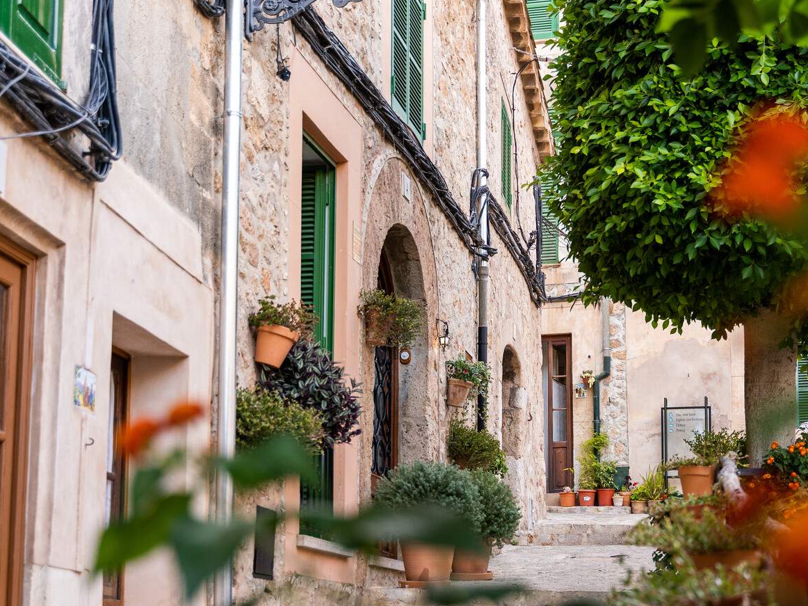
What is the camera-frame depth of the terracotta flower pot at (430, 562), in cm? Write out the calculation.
Edges: (402, 561), (452, 561)
Actual size parallel to the image plane ≈ 30.6 cm
Apparent size = 452 - 402 = 50 px
Focal length ≈ 1170 px
Distance from the camera = focal length * actual size / apparent size = 1170 * 30.6 / 50 = 716.0 cm
